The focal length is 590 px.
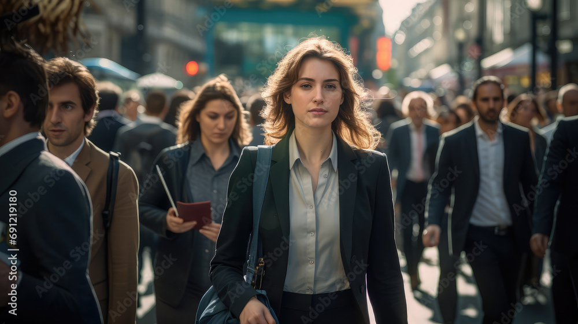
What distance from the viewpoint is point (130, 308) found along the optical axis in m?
2.85

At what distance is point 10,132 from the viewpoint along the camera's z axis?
1916mm

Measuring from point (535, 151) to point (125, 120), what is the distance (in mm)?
5140

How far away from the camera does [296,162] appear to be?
2.72m

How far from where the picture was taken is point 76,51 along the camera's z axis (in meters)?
3.24

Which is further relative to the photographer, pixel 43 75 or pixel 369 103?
pixel 369 103

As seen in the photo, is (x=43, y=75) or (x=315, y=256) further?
(x=315, y=256)

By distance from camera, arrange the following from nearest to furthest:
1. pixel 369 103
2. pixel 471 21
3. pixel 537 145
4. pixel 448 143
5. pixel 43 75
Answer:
pixel 43 75 → pixel 369 103 → pixel 448 143 → pixel 537 145 → pixel 471 21

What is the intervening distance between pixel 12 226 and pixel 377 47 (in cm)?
6460

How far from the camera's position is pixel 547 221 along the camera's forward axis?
14.2ft

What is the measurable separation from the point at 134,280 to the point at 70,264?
44.5 inches

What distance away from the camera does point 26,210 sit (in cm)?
181

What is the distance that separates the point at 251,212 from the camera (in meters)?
2.60

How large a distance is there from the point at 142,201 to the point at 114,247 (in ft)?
3.88

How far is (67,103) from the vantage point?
3.00m

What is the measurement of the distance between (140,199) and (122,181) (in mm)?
1112

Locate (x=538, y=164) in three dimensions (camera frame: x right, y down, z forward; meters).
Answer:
(3.05, 0.02, 7.18)

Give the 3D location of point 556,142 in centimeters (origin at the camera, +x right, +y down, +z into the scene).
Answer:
(194, -14, 426)

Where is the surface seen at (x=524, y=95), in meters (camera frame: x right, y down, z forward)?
(3.12, -0.89, 7.78)

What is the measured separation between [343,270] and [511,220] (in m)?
2.50

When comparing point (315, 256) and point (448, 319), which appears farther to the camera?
point (448, 319)

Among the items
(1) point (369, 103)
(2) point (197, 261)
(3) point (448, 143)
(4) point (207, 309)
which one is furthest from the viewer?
(3) point (448, 143)

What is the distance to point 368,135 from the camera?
2.90 m
